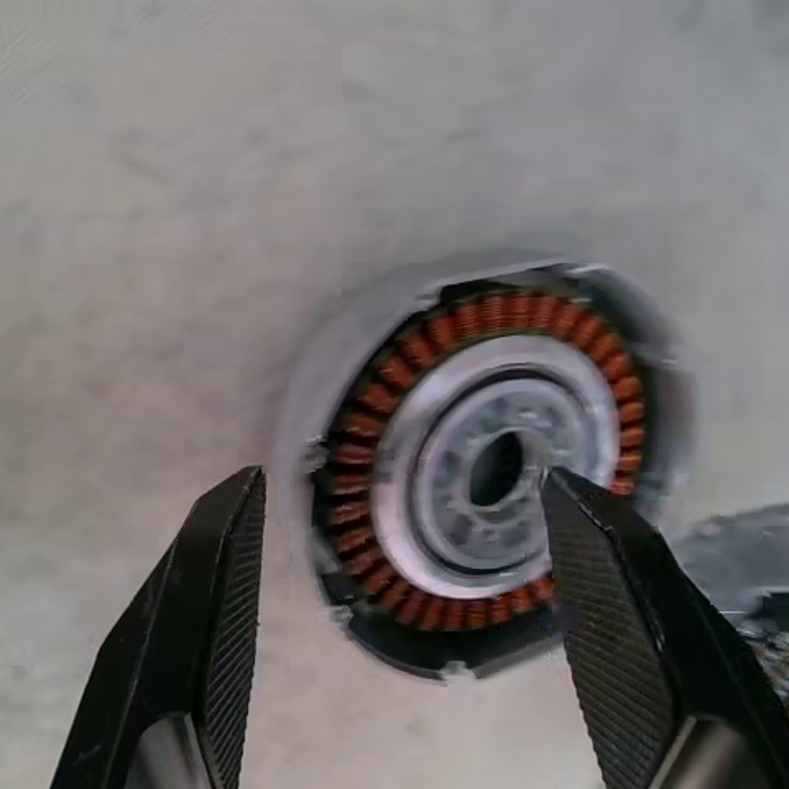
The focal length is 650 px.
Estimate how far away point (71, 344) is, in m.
0.118
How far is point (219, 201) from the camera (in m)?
0.121
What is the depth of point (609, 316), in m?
0.140
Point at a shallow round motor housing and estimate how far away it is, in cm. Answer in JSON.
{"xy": [470, 373], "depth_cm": 12.5}
